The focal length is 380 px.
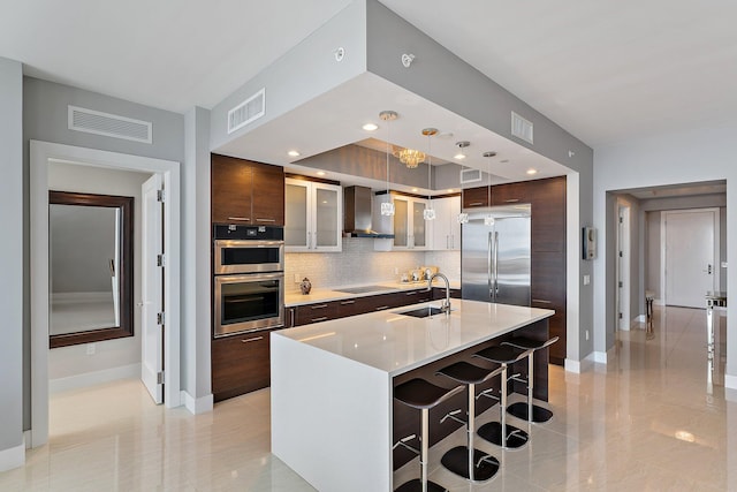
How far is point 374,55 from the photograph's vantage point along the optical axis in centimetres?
198

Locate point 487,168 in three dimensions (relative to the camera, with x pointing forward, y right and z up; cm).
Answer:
(430, 133, 86)

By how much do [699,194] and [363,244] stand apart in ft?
20.9

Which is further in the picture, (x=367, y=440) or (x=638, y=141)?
(x=638, y=141)

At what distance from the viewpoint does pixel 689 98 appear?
338 cm

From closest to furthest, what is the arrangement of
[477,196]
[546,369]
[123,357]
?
1. [546,369]
2. [123,357]
3. [477,196]

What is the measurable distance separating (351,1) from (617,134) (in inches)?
149

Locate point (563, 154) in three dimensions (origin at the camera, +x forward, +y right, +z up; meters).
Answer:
(4.19, 2.12, 0.99)

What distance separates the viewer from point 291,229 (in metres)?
4.54

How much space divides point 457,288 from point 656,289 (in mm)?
6420

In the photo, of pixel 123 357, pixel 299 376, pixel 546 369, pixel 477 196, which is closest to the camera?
pixel 299 376

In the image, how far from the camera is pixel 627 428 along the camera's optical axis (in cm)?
315

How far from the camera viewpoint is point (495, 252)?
5.38m

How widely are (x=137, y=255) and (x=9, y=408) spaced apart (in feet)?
7.28

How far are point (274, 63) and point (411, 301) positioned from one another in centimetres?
389

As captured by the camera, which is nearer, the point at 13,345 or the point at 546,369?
the point at 13,345

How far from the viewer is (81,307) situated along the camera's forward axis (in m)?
4.26

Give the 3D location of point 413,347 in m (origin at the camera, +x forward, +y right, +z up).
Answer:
(2.41, 0.28, -0.63)

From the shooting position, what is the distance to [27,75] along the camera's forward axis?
2834 millimetres

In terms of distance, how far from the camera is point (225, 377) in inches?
146

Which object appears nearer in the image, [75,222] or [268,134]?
[268,134]

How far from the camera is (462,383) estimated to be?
253cm

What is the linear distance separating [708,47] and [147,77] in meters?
3.90
